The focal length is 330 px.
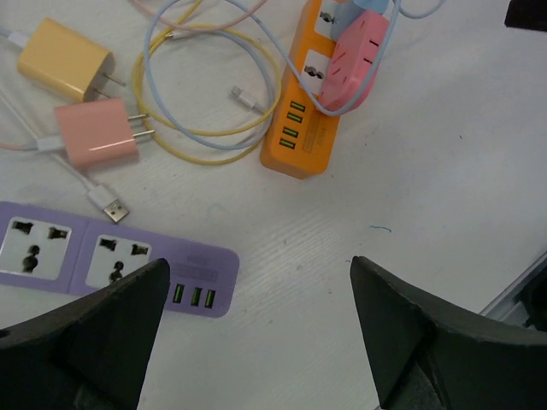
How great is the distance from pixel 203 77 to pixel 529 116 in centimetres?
35.6

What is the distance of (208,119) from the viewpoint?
267mm

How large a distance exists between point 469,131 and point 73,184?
367 mm

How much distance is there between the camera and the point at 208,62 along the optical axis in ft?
0.882

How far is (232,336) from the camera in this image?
0.863 ft

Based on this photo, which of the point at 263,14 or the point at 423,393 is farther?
the point at 263,14

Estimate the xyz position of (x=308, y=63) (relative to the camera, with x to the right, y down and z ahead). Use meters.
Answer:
(0.024, -0.114, 0.261)

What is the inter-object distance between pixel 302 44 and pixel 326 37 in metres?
0.022

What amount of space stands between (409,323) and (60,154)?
24.9 cm

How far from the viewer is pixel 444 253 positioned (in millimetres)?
327

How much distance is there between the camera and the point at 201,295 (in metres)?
0.229

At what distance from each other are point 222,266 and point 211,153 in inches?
3.62

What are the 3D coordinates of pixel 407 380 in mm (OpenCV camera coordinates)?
(35, 47, 90)

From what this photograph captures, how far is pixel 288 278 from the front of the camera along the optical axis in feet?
0.915

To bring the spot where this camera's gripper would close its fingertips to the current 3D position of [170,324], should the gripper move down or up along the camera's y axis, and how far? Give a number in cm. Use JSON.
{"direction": "down", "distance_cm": 6.3}

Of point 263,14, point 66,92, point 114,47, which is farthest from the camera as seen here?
point 263,14

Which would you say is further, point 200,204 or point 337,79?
point 200,204

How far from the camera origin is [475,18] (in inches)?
13.91

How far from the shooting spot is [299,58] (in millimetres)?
259

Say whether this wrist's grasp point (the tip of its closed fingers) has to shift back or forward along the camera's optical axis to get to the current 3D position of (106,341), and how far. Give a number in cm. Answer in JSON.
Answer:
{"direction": "back", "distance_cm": 5.7}

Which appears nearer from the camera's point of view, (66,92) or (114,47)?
(66,92)

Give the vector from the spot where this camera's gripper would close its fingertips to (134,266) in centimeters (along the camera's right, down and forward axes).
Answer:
(-8.6, 1.4, 6.9)

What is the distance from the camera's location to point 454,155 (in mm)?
336

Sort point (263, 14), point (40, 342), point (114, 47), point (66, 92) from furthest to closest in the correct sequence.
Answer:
point (263, 14)
point (114, 47)
point (66, 92)
point (40, 342)

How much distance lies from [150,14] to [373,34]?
17.1 centimetres

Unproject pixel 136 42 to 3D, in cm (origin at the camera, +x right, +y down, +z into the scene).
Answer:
(-11.0, -12.7, 25.3)

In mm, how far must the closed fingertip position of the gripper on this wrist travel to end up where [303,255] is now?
140
